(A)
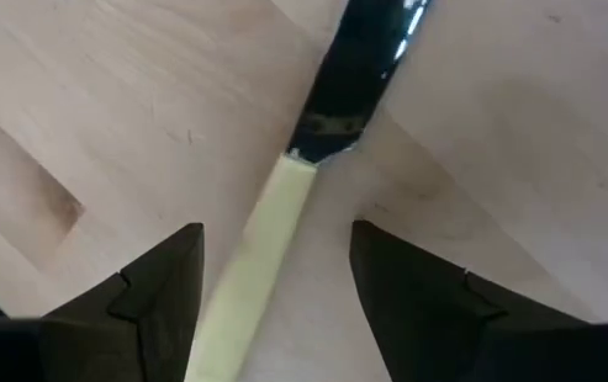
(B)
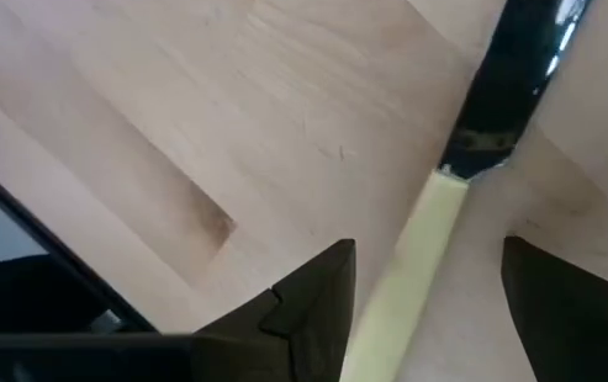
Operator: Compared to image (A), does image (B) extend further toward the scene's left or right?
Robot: left
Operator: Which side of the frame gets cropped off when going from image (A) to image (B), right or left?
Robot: right
